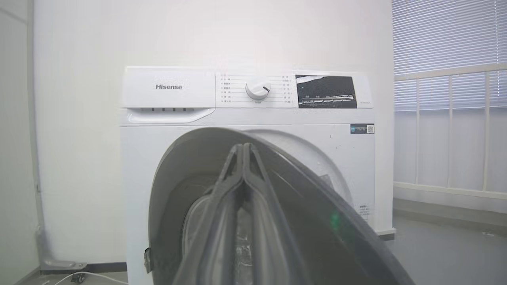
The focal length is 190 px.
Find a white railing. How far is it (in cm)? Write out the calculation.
Position in the image: (451, 191)
Edge pixels: (450, 68), (450, 193)
Span in pixels = 193 - 68 = 125 px
True span: about 98.4 cm
Depth = focal length * true span / span in pixels = 190 * 98.4 / 125 = 149.6 cm
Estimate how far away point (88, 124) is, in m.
0.92
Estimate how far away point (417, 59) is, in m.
1.54
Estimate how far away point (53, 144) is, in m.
0.90
